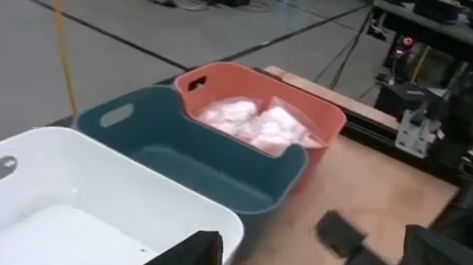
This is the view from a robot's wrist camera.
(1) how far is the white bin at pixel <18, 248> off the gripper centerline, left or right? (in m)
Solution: 0.221 m left
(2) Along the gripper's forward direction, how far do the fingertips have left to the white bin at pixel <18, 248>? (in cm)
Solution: 16.2 cm
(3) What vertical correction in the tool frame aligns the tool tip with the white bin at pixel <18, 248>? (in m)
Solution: 0.104 m down
